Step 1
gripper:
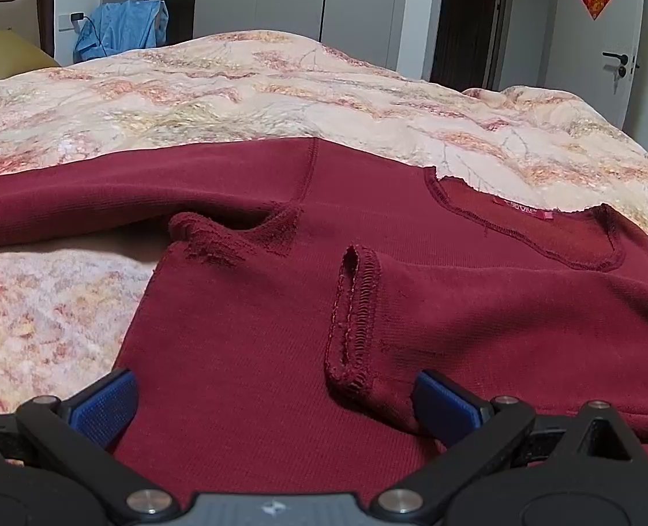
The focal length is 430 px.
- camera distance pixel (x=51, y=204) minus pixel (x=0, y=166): -97 millimetres
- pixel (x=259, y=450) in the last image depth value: 117 millimetres
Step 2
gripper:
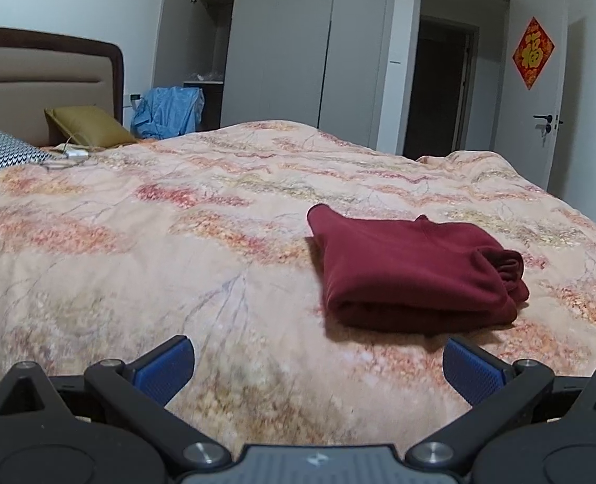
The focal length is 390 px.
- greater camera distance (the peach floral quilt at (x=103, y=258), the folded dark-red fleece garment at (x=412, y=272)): The peach floral quilt
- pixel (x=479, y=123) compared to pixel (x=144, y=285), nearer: Pixel (x=144, y=285)
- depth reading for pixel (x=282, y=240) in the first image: 209 millimetres
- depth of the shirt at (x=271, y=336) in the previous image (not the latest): 157 millimetres
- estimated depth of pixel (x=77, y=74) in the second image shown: 1688 millimetres
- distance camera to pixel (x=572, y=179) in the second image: 2290 millimetres
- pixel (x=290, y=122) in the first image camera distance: 459 millimetres
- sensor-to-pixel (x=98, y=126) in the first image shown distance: 375 millimetres
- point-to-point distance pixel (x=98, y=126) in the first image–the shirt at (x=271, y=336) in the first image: 343 millimetres
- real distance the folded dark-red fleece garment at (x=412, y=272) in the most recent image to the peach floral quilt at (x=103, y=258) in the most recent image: 341 millimetres
